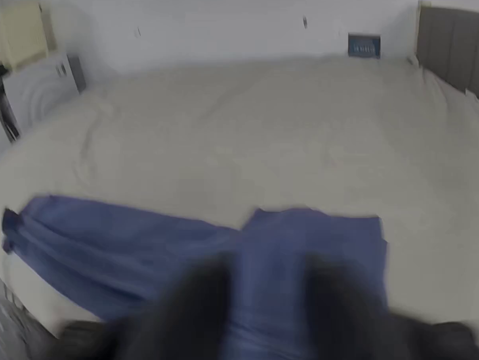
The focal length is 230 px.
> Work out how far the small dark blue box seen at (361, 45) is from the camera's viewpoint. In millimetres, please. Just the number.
1020
